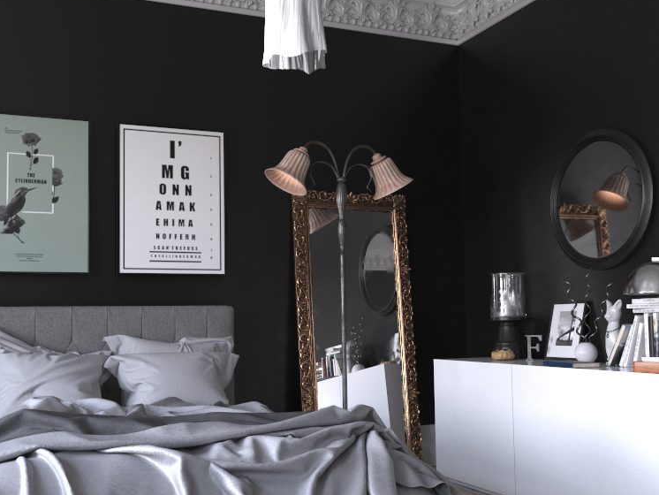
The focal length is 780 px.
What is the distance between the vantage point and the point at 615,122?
5128mm

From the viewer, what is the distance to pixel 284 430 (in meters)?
3.34

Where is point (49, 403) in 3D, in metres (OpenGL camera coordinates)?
(-1.35, -0.75, -3.72)

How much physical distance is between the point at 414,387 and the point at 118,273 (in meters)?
2.44

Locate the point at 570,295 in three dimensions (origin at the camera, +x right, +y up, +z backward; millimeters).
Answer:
(1664, -335, -5457)

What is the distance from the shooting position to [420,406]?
6.34 metres

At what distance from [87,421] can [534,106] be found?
404cm

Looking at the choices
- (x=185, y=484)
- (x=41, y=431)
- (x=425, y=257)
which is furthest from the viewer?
(x=425, y=257)

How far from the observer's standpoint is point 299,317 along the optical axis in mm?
5851

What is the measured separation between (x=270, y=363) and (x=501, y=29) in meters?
3.18

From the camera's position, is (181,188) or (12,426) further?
(181,188)

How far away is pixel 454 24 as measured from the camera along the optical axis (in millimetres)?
6761

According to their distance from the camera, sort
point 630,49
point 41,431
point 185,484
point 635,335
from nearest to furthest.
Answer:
point 185,484 < point 41,431 < point 635,335 < point 630,49

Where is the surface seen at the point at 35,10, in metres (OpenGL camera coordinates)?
(-2.02, 1.63, -5.39)

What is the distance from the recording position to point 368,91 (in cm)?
641

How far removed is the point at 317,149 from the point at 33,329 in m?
2.52

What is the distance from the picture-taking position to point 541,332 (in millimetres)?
5718

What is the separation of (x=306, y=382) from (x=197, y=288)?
1065 millimetres

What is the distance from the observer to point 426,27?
6.63 m

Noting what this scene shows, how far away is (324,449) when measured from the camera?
3.09 meters

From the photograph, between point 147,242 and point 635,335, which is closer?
point 635,335

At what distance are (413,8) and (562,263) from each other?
2540mm

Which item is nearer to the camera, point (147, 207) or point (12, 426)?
point (12, 426)
